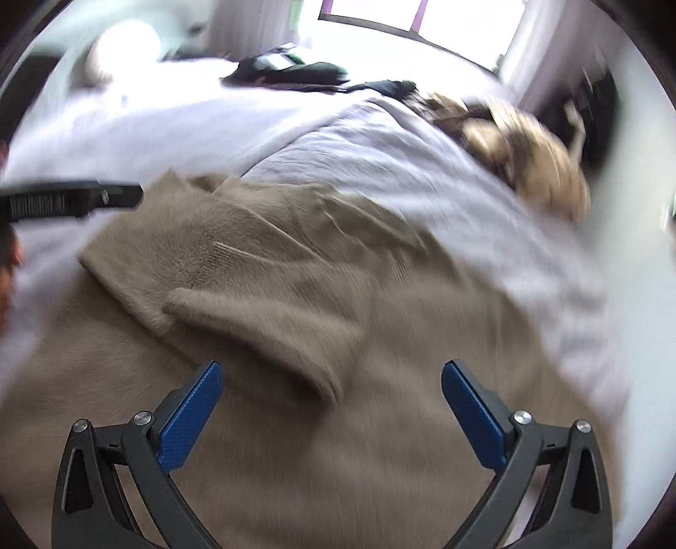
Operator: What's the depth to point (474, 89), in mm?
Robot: That's 1098 mm.
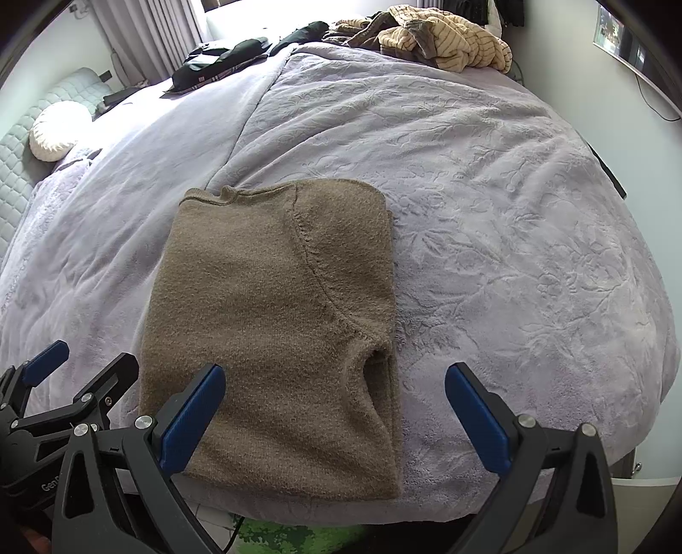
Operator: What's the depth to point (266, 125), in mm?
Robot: That's 376 mm.
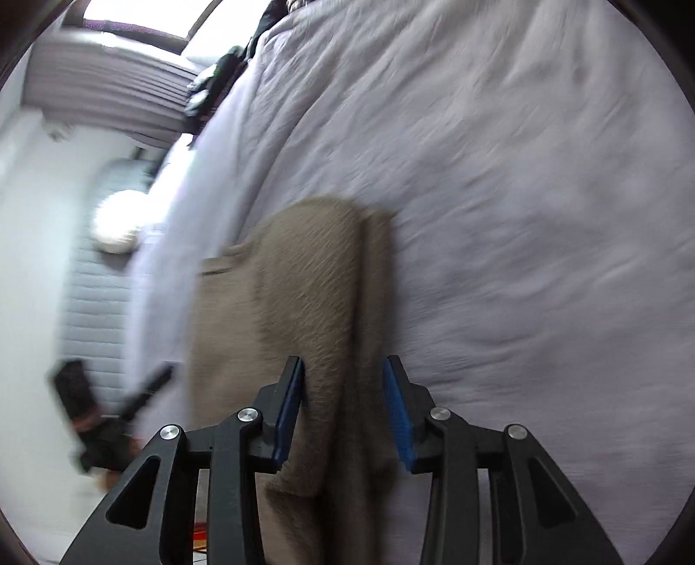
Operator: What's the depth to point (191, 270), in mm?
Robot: That's 405 mm.
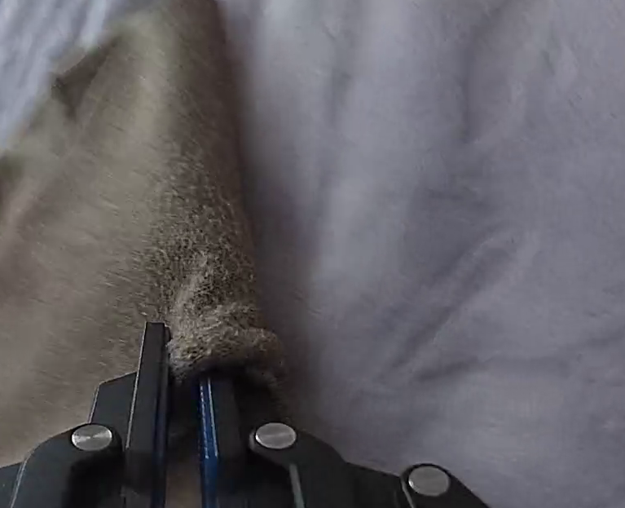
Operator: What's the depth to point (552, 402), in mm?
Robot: That's 77 mm.
